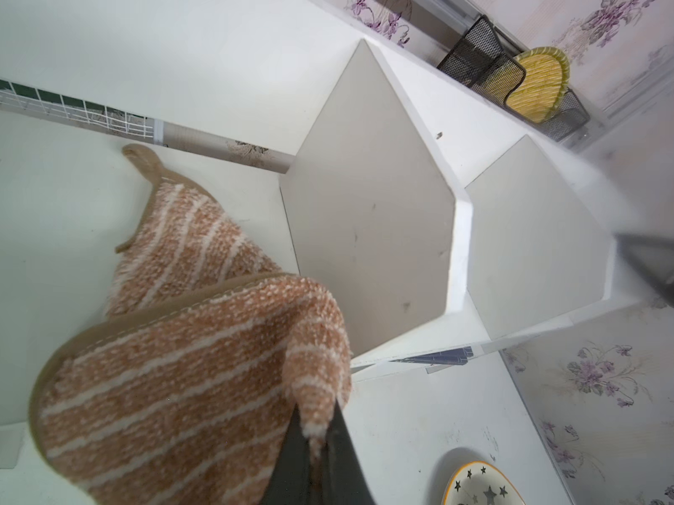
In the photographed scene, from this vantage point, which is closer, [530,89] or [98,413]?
[98,413]

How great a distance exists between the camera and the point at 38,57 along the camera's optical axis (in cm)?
11.9

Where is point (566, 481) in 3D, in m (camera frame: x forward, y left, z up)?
(0.665, -0.502, -0.472)

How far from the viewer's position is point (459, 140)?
0.243m

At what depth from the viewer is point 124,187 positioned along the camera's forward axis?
0.156 meters

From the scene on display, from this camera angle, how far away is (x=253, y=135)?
183 mm

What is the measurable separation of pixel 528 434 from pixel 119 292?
78.0 centimetres

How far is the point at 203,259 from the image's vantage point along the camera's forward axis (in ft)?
0.477

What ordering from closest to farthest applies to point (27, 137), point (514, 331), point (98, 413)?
point (98, 413), point (27, 137), point (514, 331)

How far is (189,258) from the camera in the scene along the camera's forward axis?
143 millimetres

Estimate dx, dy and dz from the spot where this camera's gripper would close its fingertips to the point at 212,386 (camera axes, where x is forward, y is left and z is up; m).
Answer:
(0.005, 0.039, 0.004)

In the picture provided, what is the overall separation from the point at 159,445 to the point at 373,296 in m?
0.099

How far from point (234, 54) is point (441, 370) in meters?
0.595

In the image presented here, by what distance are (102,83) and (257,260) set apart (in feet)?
0.377

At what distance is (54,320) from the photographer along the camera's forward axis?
0.112 meters

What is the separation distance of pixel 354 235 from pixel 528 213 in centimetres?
18.5

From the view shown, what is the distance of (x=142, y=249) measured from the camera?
13.6 centimetres

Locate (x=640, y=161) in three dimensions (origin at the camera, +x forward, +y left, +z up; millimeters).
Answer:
(614, -611, 173)

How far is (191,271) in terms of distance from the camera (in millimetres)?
140

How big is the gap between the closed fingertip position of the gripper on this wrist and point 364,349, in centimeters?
4.8

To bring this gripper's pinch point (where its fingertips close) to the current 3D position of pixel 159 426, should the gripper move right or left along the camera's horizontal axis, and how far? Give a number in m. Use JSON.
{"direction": "left", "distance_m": 0.056}

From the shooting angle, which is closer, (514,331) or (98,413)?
(98,413)

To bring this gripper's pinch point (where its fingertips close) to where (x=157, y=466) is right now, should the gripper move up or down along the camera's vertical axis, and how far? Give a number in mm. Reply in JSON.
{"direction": "down", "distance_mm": 19}

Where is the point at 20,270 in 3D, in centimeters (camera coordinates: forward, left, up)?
(11.3, 13.8, -0.7)

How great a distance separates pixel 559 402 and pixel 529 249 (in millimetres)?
650

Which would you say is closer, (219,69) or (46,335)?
(46,335)

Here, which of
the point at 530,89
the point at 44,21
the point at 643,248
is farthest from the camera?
the point at 530,89
